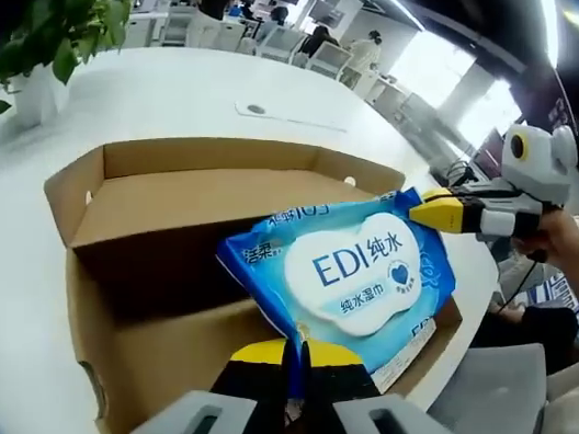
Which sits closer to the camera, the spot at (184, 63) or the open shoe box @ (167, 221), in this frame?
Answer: the open shoe box @ (167, 221)
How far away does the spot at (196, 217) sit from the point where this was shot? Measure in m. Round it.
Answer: ~0.14 m
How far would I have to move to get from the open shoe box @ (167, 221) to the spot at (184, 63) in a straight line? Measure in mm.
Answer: ~666 mm
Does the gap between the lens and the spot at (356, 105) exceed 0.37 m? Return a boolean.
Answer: true
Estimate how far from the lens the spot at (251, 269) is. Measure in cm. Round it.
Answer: ~11 cm
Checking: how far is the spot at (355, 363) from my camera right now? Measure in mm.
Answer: ~75 mm
